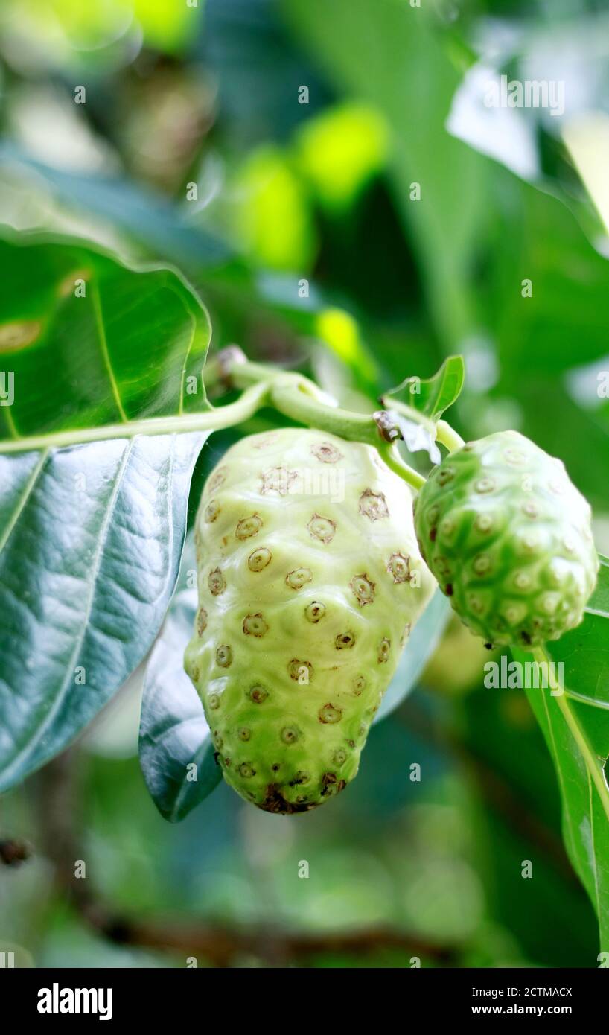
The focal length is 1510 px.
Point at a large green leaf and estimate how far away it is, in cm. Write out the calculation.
Position in the image: (175, 714)
Edges: (175, 820), (187, 546)
Size in the image = √((187 − 175)² + (820 − 546)²) = 274 px
True size ≈ 6.9 cm
Distance from the camera = focal length × true size / size in the image = 1510 × 6.9 / 274 = 38.0 cm
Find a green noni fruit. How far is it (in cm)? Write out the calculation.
Position in the image: (299, 609)
Edges: (281, 811), (318, 432)
Size in the image = √((318 − 281)² + (811 − 432)²) = 381 px
True size ≈ 8.8 cm
Distance from the camera = focal length × true size / size in the image = 1510 × 8.8 / 381 = 34.9 cm
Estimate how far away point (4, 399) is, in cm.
35.8
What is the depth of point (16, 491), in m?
0.352
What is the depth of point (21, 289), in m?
0.362
